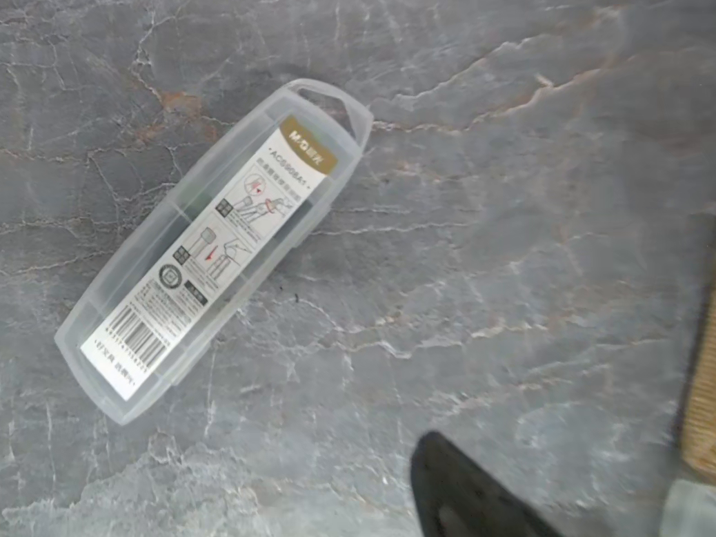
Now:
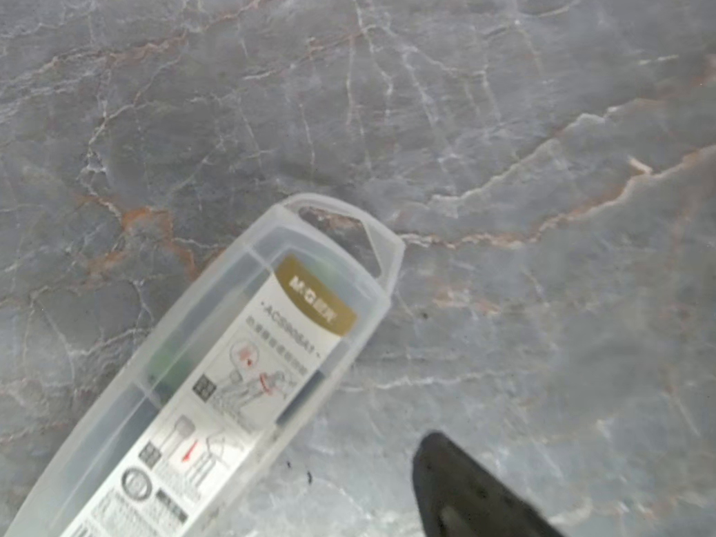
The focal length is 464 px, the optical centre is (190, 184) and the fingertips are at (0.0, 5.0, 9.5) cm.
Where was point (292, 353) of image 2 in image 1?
[289, 185]
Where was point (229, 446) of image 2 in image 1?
[240, 250]
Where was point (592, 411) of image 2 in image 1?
[507, 255]
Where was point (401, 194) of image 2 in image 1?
[372, 92]
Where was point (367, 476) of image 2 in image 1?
[340, 298]
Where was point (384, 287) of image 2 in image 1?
[358, 144]
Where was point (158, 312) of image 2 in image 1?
[187, 168]
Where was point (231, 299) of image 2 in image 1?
[246, 146]
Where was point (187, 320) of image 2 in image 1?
[211, 164]
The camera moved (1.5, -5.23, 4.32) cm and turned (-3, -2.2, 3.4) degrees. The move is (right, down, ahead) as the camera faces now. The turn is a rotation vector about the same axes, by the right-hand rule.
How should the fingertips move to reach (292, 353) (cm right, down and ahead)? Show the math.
Same point in image 1: (289, 185)
Lens distortion: small
With the camera's turn undone = (289, 185) rotated by (3, 2.2, -3.4) degrees = (307, 154)
Disparity in y = 154 - 353 = -199 px
Pixels from centre = 154 - 184 = -30 px
Depth = (focal length * move down - pixels from centre * move ahead) / disparity = (464 * (-5.23) - (-30) * 4.32) / (-199) = (-2426.72 - (-129.6)) / (-199) = -2297.12 / (-199) = 11.5 cm
Right of the camera ~ 2.6 cm
Down from the camera ~ 3.9 cm
Offset = (right, down, depth) - fingertips = (2.6, 3.9, 11.5) - (0.0, 5.0, 9.5) = (2.6, -1.1, 2.0) cm
Would the fingertips close on that exact spot? no
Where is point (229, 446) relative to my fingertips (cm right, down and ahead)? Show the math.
Same point in image 1: (240, 250)
Lens distortion: small
With the camera's turn undone = (240, 250) rotated by (3, 2.2, -3.4) degrees = (261, 222)
Disparity in y = 222 - 446 = -224 px
Pixels from centre = 222 - 184 = 38 px
Depth = (focal length * move down - pixels from centre * move ahead) / disparity = (464 * (-5.23) - 38 * 4.32) / (-224) = (-2426.72 - 164.16) / (-224) = -2590.88 / (-224) = 11.6 cm
Right of the camera ~ 1.0 cm
Down from the camera ~ 6.1 cm
Offset = (right, down, depth) - fingertips = (1.0, 6.1, 11.6) - (0.0, 5.0, 9.5) = (1.0, 1.1, 2.1) cm
Would the fingertips close on that exact spot? no
